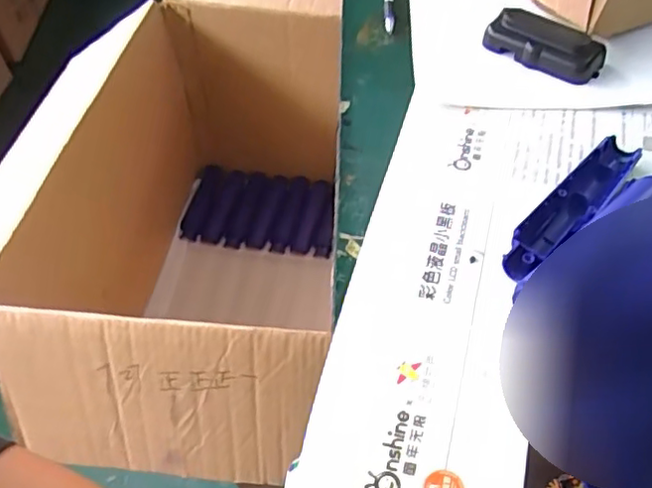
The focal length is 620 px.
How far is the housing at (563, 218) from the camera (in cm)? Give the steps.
Edge pixels: (509, 278), (638, 150)
Real size ≈ 13.3 cm
Size in the image = √((638 - 509)² + (278 - 150)²) = 182 px
Depth = focal length × real size / size in the image = 620 × 13.3 / 182 = 45.3 cm
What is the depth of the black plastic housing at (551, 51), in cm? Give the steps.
Edge pixels: (488, 24), (603, 67)
Real size ≈ 11.2 cm
Size in the image = √((603 - 488)² + (67 - 24)²) = 123 px
Depth = focal length × real size / size in the image = 620 × 11.2 / 123 = 56.5 cm
